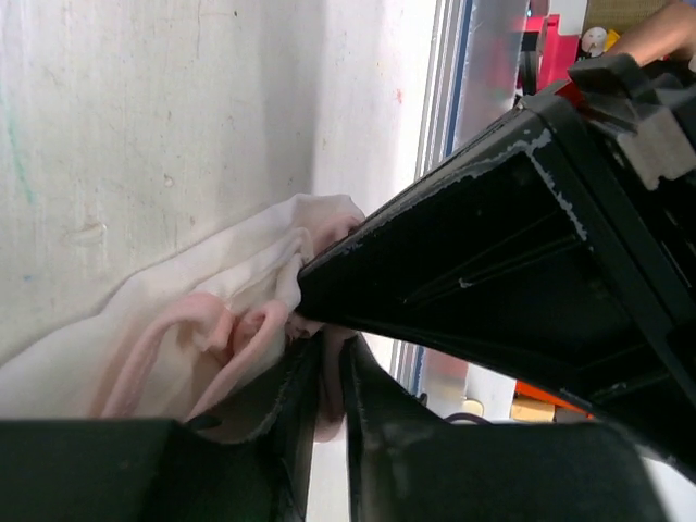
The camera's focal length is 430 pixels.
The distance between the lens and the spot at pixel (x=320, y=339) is 13.1 centimeters.
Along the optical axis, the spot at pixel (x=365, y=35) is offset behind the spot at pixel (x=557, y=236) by 7.4 centimeters.
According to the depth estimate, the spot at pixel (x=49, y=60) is 6.2 centimeters from the camera.
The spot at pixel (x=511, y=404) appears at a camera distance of 214.4 centimeters.
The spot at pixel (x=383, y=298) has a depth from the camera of 11.0 centimeters.
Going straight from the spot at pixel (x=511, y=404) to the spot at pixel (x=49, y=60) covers 236.5 centimeters.
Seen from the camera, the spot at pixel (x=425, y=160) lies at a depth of 26.7 centimeters.
